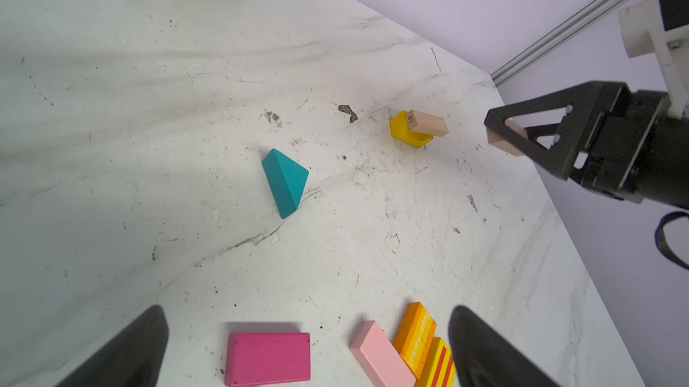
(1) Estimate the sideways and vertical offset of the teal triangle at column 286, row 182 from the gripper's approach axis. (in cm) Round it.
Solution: left 2 centimeters, down 4 centimeters
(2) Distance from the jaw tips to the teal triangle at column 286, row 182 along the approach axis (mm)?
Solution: 158 millimeters
